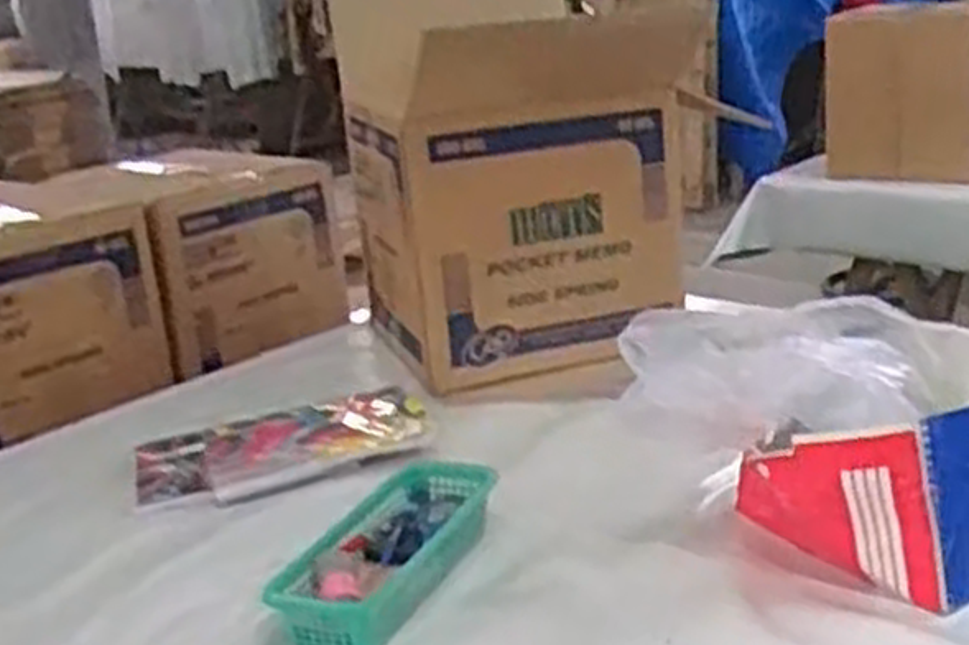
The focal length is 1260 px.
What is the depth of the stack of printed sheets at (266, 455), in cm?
116.3
